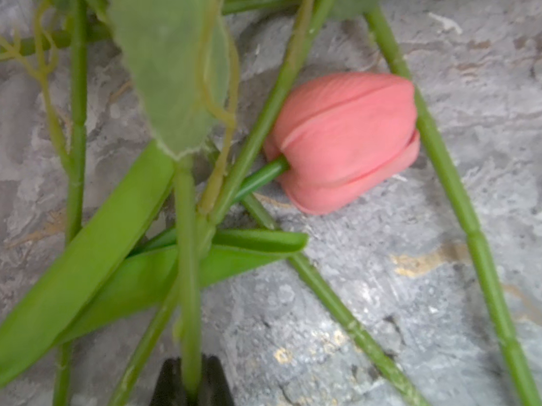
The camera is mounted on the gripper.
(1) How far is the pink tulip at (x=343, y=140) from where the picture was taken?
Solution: 87 mm.
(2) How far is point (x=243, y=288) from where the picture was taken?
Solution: 118 mm.
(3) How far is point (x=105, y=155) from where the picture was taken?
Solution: 104 mm.
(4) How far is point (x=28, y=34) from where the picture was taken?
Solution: 96 mm.
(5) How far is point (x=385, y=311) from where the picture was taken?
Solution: 129 mm.
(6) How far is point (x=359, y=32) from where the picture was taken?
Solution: 122 mm.
